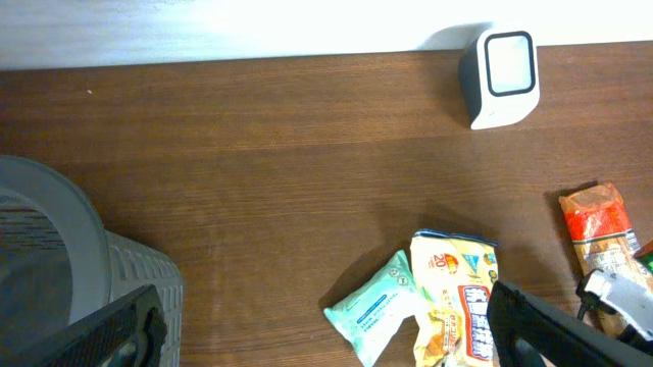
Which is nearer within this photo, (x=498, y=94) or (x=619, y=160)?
(x=498, y=94)

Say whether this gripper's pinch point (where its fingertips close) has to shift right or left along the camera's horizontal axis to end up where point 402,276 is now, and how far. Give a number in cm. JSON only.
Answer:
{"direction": "right", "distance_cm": 9.5}

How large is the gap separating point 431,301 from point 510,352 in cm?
35.4

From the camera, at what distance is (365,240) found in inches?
18.24

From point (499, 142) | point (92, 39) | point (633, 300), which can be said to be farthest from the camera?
point (499, 142)

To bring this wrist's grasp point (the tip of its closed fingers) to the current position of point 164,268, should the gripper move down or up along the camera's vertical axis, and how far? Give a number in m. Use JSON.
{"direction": "down", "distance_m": 0.060}

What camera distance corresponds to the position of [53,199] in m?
0.186

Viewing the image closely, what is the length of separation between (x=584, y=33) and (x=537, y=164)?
242 mm

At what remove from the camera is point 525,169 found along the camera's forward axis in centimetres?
50.8

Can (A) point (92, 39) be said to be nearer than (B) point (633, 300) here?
No

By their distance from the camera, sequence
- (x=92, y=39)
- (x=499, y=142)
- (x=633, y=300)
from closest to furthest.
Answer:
(x=633, y=300) < (x=92, y=39) < (x=499, y=142)

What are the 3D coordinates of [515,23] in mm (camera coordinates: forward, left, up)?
(458, -262, 224)

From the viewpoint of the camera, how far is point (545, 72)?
0.552 m

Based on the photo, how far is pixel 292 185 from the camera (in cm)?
47.3

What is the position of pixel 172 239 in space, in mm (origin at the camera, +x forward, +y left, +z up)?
(443, 209, -73)

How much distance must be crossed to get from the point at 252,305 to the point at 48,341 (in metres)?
0.391

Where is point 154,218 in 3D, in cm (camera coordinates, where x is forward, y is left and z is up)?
(44.7, 23.6, -4.7)

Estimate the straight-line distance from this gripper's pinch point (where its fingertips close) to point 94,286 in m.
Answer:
0.155

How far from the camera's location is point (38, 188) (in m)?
0.185

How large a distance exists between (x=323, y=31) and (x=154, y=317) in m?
0.463

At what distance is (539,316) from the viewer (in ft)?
0.243

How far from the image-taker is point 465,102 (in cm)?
52.1

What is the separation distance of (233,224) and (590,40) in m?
0.664

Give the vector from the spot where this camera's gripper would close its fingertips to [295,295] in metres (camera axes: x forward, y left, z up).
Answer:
(0.344, 0.043, -0.113)

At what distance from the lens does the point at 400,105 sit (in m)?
0.515

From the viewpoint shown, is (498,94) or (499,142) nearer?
(498,94)

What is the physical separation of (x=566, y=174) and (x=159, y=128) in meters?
0.620
